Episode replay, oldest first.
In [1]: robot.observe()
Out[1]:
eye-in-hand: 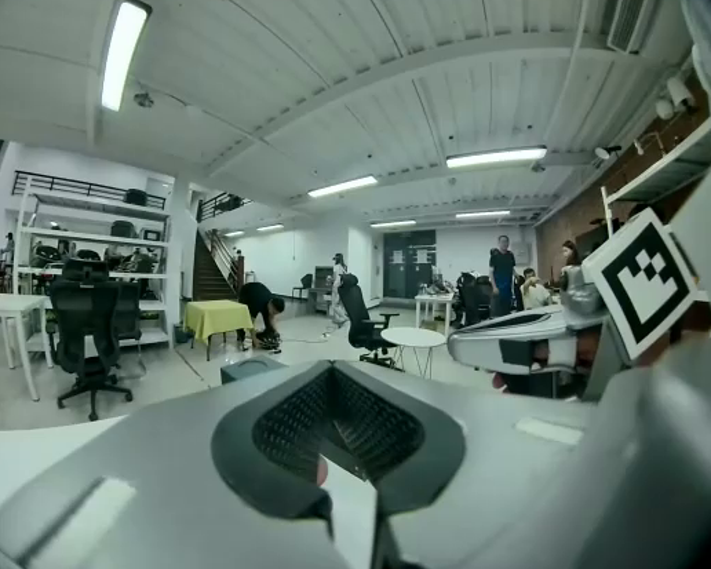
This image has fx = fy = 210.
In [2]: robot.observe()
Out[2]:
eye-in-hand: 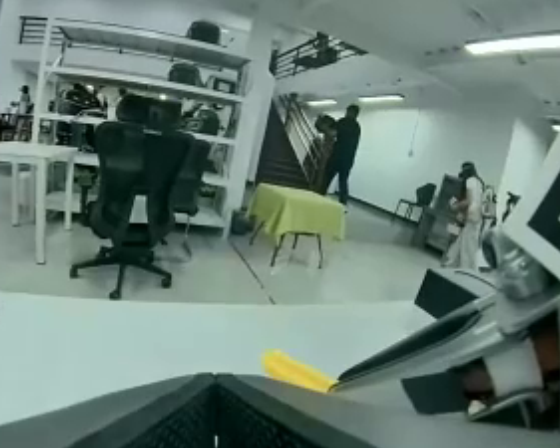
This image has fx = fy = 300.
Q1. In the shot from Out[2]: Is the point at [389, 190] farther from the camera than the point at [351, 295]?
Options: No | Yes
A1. Yes

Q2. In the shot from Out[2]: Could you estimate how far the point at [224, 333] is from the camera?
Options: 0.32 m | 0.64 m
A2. 0.32 m

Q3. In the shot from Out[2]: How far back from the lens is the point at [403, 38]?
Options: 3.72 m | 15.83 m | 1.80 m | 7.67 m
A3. 3.72 m

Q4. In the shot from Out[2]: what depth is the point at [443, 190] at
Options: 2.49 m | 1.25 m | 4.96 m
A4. 4.96 m

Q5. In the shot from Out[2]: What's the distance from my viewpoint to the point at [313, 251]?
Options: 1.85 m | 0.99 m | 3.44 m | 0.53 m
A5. 3.44 m

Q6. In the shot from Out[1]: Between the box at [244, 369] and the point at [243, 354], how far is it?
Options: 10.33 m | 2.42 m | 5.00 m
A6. 2.42 m

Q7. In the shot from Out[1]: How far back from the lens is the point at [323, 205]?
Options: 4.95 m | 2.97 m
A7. 4.95 m

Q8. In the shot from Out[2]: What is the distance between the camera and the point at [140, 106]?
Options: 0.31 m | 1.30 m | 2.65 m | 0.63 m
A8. 1.30 m

